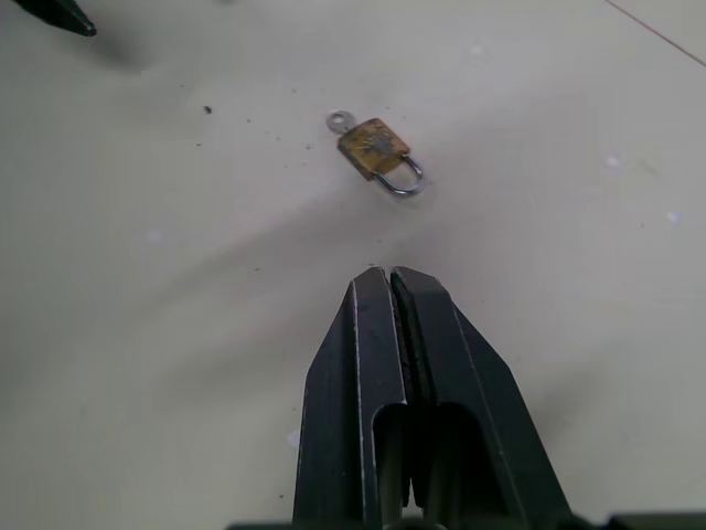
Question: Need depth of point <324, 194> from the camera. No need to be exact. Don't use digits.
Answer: Eighteen centimetres

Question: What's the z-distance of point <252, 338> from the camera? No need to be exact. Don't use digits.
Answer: Fifteen centimetres

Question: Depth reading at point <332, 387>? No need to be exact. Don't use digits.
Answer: Six centimetres

